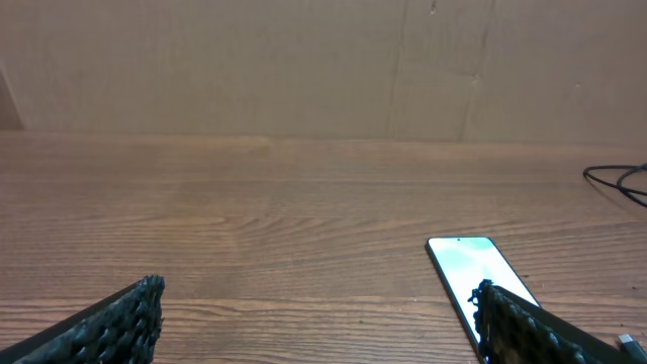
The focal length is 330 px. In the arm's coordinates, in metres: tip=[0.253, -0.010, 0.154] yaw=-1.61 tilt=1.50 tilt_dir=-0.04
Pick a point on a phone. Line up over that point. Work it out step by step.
Phone: at (468, 259)
Spot straight below the gripper: below the image
Error right in the image ≈ 0.159 m
Error up in the image ≈ 0.190 m
Image right, in the arm's axes = (cos(yaw), sin(yaw)) = (cos(-1.61), sin(-1.61)) = (-0.039, -0.999)
Image up, in the arm's axes = (-sin(yaw), cos(yaw)) = (0.999, -0.039)
Move = error right × image right + error up × image up = 0.159 × (-0.039, -0.999) + 0.190 × (0.999, -0.039) = (0.184, -0.166) m
Goal = tip + move = (0.253, -0.010) + (0.184, -0.166) = (0.437, -0.176) m
Length of the move = √(0.184² + (-0.166)²) = 0.248 m
Lined up before the move (within 0.02 m)? 0.248 ≥ 0.02, so no
